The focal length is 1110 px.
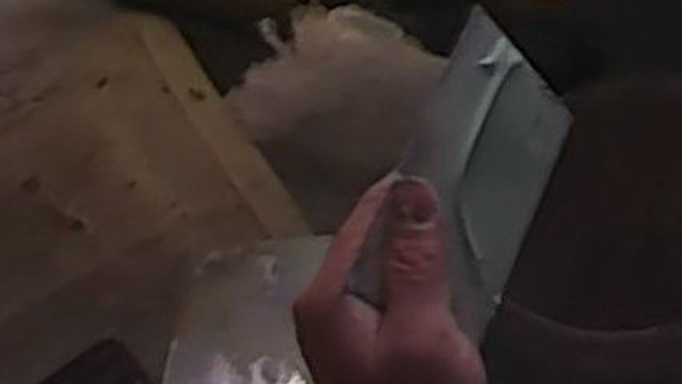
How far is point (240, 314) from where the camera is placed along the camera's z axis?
57.3 cm

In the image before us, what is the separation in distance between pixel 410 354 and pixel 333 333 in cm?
3.4

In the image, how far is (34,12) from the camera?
2.536 feet

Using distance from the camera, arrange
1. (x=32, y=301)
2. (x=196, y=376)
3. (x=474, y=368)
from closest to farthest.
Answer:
(x=474, y=368), (x=196, y=376), (x=32, y=301)

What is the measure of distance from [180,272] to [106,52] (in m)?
0.197

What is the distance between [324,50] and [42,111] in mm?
176

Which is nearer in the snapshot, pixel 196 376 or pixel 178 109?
pixel 196 376

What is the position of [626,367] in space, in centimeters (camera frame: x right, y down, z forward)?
(18.8, 11.6, 72.5)

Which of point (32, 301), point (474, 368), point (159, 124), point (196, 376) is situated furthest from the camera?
point (159, 124)

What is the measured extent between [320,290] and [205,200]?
19.5 cm

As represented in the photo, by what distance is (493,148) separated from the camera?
1.603ft

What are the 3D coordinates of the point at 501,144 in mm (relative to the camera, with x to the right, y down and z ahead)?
(72, -21, 491)

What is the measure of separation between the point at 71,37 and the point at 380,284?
38.0cm

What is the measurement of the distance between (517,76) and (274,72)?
239 millimetres

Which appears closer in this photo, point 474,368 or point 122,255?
point 474,368

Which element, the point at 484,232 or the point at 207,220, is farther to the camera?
the point at 207,220

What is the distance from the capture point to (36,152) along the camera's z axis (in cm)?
68.0

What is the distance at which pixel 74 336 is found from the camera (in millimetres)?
584

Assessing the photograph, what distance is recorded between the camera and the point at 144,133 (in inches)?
26.83

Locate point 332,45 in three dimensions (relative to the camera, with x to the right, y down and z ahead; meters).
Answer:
(-0.005, -0.091, 0.692)

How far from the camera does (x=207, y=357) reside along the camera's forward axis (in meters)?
0.555

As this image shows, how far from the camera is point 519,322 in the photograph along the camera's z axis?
2.515 feet

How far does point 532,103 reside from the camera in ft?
1.651
